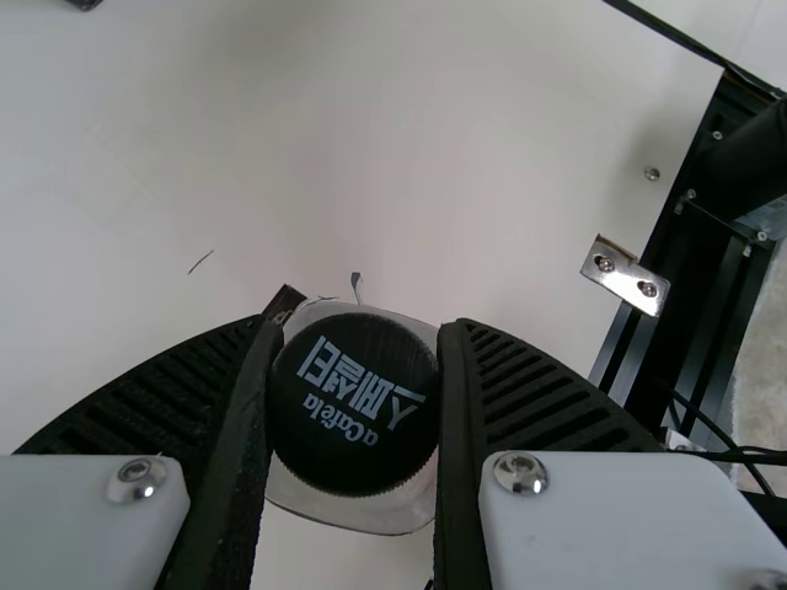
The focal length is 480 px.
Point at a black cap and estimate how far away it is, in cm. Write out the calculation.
Location: (353, 384)
Endpoints: (352, 314), (352, 494)
Size in the image = 494 - 314 = 180 px
True size ~ 3.9 cm
Distance = focal length * true size / size in the image = 480 * 3.9 / 180 = 10.4 cm
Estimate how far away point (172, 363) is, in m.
0.101
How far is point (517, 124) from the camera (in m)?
0.400
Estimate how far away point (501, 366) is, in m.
0.102
